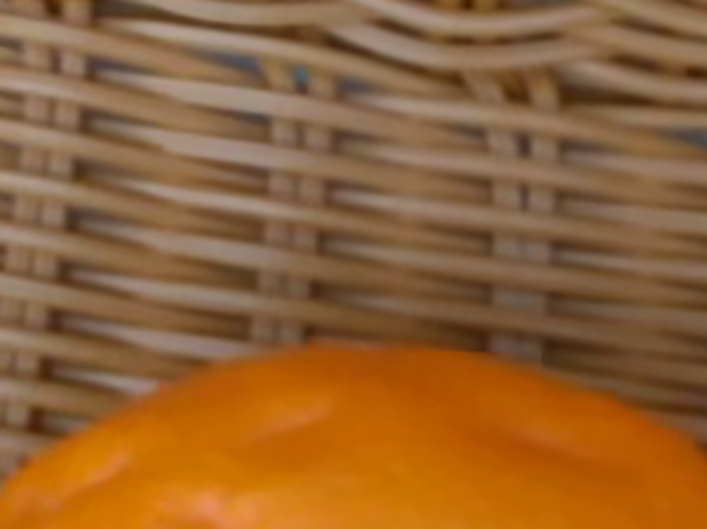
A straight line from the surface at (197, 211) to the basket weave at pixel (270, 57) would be 1.6 cm long.
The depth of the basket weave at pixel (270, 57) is 14.0 cm.
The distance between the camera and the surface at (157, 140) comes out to 13.9 cm.
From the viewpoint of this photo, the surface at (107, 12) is 14.0 cm away.
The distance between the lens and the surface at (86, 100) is 13.8 cm.
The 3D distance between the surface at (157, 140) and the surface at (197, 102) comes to 0.5 cm.
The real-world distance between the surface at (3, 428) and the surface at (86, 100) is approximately 3.3 cm.
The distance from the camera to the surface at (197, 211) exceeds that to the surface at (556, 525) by 5.4 cm.
